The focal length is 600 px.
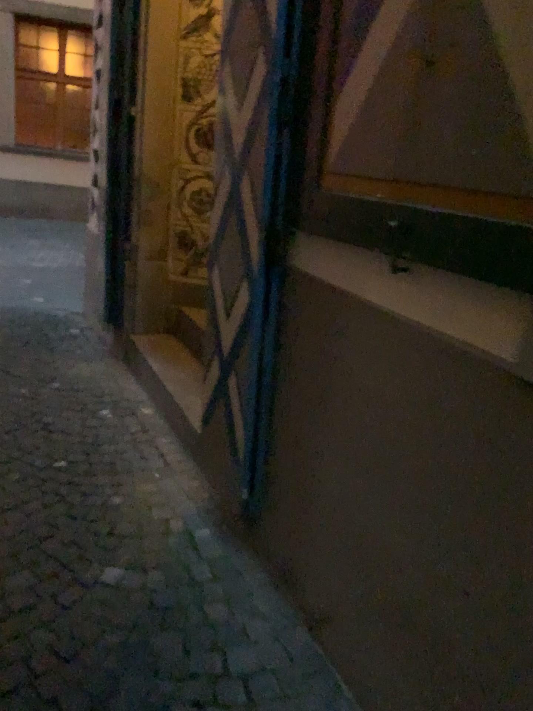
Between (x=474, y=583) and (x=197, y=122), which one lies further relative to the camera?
(x=197, y=122)

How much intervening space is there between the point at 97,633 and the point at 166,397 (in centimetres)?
142

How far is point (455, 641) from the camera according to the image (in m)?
1.15

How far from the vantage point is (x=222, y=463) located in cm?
208

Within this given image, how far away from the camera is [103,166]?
11.0ft

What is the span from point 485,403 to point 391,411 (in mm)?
277

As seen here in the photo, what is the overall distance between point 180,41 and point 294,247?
2.11 meters

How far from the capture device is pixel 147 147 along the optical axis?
328cm

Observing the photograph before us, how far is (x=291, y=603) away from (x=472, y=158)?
1341 mm

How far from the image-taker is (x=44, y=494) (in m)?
2.27

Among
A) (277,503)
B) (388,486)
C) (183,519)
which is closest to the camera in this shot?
(388,486)

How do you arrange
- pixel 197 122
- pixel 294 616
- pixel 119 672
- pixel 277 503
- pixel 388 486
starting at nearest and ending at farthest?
pixel 388 486 → pixel 119 672 → pixel 294 616 → pixel 277 503 → pixel 197 122

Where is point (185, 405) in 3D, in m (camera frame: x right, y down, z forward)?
(-0.35, 0.26, 2.66)

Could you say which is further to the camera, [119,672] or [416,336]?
[119,672]

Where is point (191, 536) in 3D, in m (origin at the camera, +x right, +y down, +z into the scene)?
(-0.26, 0.66, 2.08)

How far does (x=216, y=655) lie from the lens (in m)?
1.59

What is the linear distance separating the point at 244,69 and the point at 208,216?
70.8 inches

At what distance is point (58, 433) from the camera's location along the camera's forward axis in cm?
274

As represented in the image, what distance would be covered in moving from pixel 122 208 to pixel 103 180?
184 mm

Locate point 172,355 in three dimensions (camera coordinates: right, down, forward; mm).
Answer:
(-500, 42, 3197)

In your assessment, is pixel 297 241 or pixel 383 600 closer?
pixel 383 600

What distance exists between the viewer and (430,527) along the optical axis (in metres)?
1.21

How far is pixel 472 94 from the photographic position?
103 cm
